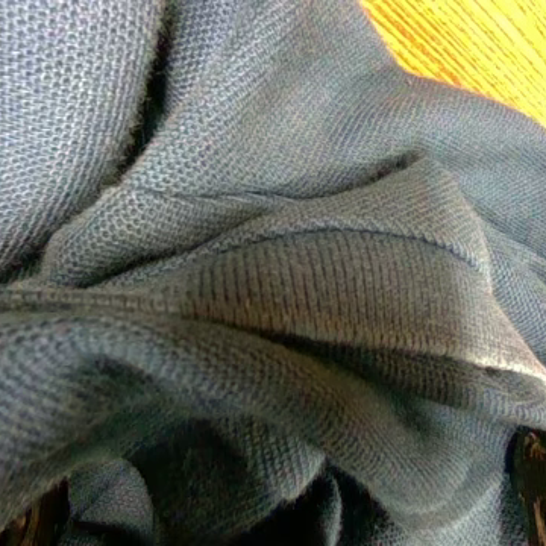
### You're looking through the wrist camera. How would you move to aim straight at the blue shirt at column 258, row 273?
[A] left 0.00 meters, down 0.04 meters
[B] left 0.00 meters, up 0.04 meters
B

### Please tell me the depth of the blue shirt at column 258, row 273 as seen from the camera.
[A] 0.16 meters
[B] 0.04 meters
[C] 0.08 meters
[D] 0.32 meters
C

